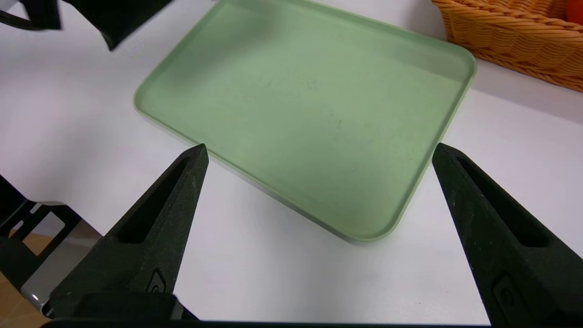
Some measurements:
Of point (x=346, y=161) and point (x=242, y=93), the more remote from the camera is point (x=242, y=93).
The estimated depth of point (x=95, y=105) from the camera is 16.9 inches.
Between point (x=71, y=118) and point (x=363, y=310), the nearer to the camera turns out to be point (x=363, y=310).
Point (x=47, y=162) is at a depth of 15.8 inches.
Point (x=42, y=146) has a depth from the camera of 16.4 inches.
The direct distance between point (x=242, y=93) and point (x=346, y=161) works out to 6.6 inches.
